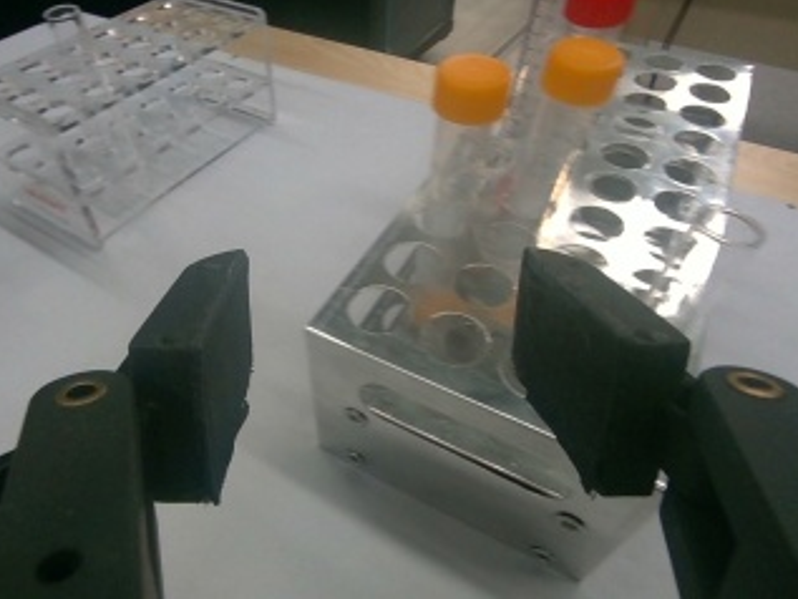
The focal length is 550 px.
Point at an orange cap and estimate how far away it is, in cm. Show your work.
Location: (472, 81)
Opposite edges: (436, 89), (509, 89)
Apparent size = 509 - 436 = 73 px
True size: about 1.9 cm
Distance from the camera = focal length * true size / apparent size = 550 * 1.9 / 73 = 14.3 cm
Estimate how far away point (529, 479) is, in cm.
15.3
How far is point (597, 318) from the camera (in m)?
0.078
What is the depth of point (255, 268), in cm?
28.2
